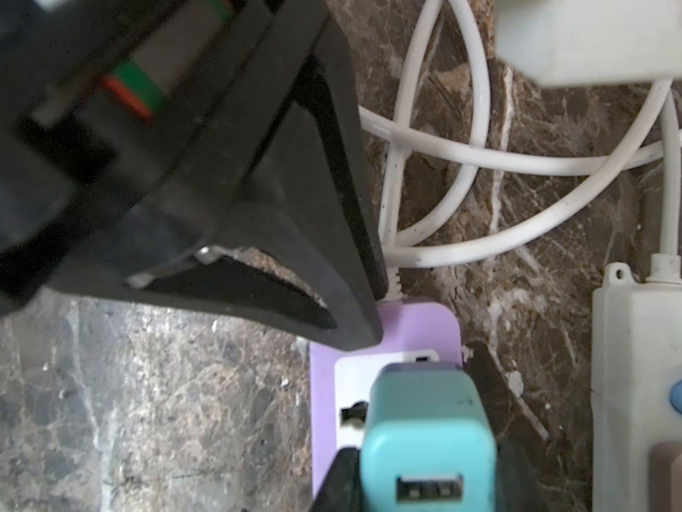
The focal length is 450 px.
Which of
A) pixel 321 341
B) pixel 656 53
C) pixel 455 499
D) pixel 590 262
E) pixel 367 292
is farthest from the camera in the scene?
pixel 590 262

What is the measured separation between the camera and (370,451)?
0.282 feet

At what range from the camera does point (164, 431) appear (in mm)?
179

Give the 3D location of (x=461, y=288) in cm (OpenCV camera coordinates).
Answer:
(4.9, 1.2, 17.5)

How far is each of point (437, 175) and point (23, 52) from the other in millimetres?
144

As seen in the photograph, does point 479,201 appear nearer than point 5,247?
No

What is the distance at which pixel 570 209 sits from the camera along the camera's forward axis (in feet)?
0.489

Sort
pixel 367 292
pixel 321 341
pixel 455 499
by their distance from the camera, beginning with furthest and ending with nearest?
pixel 321 341, pixel 367 292, pixel 455 499

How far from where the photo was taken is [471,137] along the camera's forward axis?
172mm

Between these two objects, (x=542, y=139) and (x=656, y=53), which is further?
(x=542, y=139)

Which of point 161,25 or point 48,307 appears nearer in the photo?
point 161,25

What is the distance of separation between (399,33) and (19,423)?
0.623 ft

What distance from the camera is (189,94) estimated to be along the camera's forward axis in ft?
0.214

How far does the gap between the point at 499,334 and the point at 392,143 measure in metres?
0.083

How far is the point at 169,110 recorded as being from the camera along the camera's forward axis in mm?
62

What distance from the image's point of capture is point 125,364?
18.0 cm

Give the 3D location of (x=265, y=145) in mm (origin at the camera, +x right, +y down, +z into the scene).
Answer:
(-12, -17, 75)

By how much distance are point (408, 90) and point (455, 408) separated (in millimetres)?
122

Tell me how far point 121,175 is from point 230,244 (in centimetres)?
3.3

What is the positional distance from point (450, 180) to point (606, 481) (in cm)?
12.1

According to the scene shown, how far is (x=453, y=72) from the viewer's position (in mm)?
178

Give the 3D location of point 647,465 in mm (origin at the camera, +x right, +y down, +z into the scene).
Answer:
(105, 68, 142)

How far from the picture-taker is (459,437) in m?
0.083
